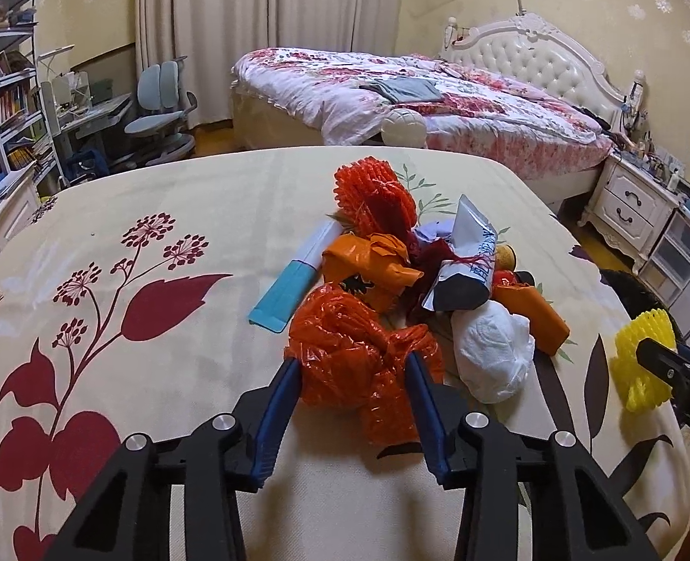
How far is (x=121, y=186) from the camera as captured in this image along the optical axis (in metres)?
0.314

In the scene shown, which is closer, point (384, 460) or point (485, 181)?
point (384, 460)

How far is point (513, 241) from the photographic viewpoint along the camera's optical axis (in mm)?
251

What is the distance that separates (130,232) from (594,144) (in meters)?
1.790

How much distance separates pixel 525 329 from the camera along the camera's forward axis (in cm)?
13.9

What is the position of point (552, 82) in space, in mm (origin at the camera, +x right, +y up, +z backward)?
(1506, 1461, -1510)

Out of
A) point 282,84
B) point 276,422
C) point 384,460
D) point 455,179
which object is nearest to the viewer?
point 276,422

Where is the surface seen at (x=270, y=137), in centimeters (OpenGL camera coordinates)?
(-37.1, 70.4, -137.4)

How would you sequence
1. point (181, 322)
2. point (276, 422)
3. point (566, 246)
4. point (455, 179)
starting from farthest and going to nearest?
point (455, 179), point (566, 246), point (181, 322), point (276, 422)

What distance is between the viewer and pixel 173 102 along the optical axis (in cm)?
175.4

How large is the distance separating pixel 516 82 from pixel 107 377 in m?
2.101

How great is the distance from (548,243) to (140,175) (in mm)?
497

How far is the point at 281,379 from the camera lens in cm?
10.1

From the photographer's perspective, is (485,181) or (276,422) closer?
(276,422)

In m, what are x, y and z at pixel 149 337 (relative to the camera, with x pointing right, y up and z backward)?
(-0.121, -0.035, -0.161)

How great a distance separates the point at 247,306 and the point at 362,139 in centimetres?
53.6

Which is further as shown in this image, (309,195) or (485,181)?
(485,181)

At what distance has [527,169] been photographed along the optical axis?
88.5 centimetres

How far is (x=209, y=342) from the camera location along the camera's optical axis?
162 mm

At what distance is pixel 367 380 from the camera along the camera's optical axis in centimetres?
11.5

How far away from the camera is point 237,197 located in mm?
279

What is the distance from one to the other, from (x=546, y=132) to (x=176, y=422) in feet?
4.079

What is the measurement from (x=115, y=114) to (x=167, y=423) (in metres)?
2.163
